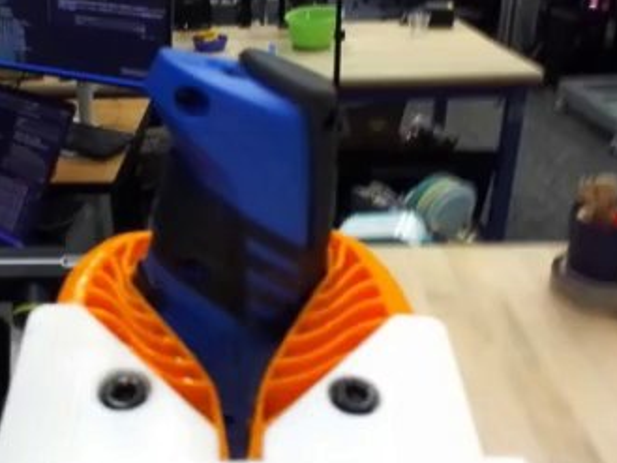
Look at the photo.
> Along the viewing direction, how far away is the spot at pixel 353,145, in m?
2.570
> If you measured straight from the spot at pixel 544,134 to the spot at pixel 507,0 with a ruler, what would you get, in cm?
156.5
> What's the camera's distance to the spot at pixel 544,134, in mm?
4054
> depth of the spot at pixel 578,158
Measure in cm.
371.7
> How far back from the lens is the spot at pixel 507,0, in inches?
202.3
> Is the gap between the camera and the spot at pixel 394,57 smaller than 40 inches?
no
